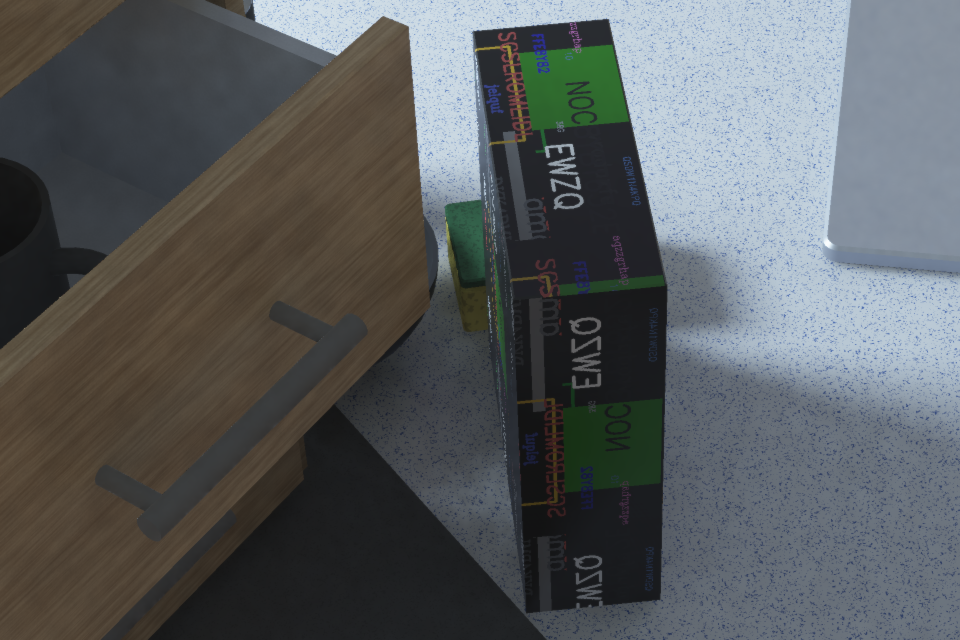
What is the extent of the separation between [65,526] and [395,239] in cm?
19.2

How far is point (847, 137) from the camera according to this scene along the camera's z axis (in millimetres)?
1295

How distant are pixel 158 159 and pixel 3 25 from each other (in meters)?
0.201

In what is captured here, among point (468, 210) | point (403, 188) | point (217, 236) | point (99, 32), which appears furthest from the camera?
point (468, 210)

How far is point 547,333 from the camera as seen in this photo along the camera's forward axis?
37.64 inches

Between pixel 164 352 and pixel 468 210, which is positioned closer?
pixel 164 352

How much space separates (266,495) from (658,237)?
28.2cm

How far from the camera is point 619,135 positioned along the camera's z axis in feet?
3.311

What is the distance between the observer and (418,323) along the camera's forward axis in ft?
3.850

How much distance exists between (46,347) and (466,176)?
56.4 cm

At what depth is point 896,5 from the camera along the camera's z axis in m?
1.377

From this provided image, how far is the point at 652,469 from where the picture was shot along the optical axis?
1.021 m

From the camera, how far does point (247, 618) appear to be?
1.086m

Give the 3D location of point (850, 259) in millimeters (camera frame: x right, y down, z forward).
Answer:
(195, -32, 1237)

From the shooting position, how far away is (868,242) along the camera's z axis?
123.5 centimetres

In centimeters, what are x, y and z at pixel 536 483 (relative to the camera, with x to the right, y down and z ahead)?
(2.5, 7.1, 102.0)

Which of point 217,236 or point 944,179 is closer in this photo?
point 217,236

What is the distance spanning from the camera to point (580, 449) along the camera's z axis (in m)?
1.007

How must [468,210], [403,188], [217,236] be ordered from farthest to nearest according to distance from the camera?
[468,210]
[403,188]
[217,236]

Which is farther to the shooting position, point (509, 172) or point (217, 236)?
point (509, 172)

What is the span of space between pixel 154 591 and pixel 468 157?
1.343ft

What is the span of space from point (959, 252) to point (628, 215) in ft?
1.038

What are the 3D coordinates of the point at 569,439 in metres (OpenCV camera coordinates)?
(0.038, 0.051, 1.002)
